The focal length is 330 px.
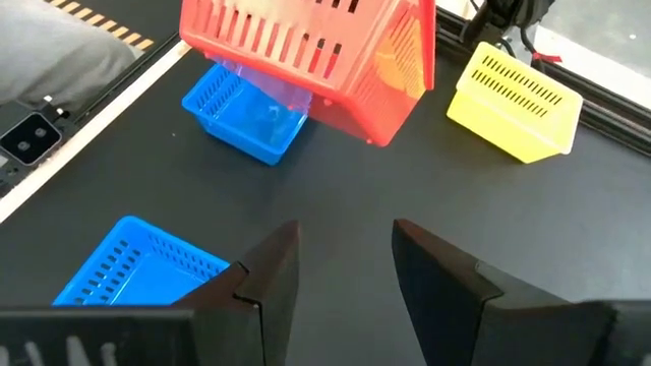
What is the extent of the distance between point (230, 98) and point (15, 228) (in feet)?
0.780

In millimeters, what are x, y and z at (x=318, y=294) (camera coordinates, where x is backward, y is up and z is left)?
(-318, -106, 5)

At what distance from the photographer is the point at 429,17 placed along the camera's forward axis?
141mm

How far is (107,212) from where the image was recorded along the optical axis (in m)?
0.315

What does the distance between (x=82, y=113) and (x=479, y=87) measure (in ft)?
1.638

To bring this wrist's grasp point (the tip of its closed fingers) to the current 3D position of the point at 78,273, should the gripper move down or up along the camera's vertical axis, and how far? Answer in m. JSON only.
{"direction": "down", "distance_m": 0.049}

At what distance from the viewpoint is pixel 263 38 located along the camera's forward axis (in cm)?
12.3

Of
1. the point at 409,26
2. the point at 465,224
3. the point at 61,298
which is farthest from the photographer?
the point at 465,224

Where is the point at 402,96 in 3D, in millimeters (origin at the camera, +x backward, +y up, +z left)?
(-181, 47, -43)

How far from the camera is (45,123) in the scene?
0.307m

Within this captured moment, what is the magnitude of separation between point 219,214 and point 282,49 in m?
0.245

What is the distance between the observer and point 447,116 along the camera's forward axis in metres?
0.451

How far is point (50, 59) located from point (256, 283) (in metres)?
0.645

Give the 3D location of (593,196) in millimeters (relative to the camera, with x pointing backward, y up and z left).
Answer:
(-435, -18, -356)

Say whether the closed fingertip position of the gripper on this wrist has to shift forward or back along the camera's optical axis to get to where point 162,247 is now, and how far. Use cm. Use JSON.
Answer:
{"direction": "forward", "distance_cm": 17.0}

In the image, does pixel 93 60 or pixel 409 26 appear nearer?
pixel 409 26

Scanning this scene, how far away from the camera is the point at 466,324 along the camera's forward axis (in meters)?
0.065

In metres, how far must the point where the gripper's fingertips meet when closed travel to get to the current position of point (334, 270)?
0.231

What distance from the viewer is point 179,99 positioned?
386 millimetres

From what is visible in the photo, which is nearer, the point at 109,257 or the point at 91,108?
the point at 109,257

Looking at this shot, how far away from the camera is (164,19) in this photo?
1466 millimetres

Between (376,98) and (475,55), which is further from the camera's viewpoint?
(475,55)

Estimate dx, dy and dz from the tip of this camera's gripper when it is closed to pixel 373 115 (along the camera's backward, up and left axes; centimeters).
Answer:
(-4.7, 5.0, -1.3)

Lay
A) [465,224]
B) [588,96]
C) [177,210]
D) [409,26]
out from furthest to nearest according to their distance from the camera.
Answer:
[588,96], [465,224], [177,210], [409,26]

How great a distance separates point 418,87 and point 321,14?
0.108 m

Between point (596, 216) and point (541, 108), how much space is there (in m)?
0.156

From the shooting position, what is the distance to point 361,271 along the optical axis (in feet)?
1.098
